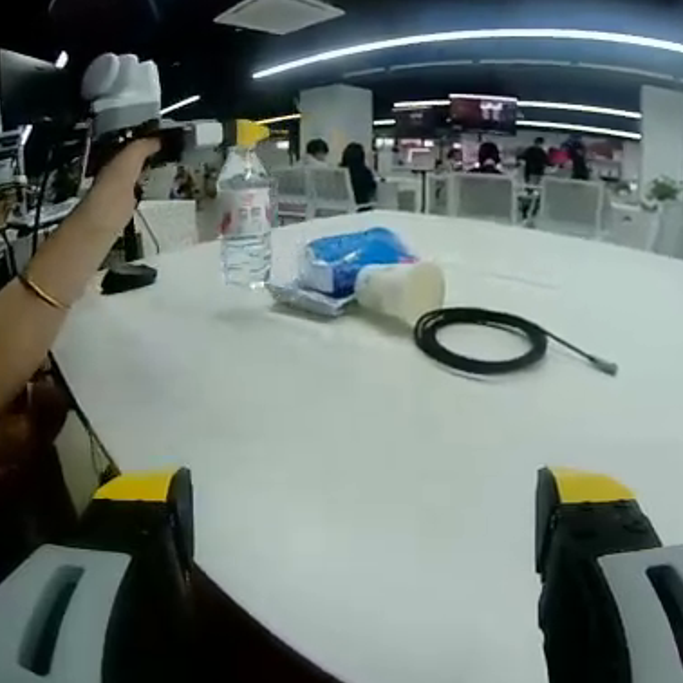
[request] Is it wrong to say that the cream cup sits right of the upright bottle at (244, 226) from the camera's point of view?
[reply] no
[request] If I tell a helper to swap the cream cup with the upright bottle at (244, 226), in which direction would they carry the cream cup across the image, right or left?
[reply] left
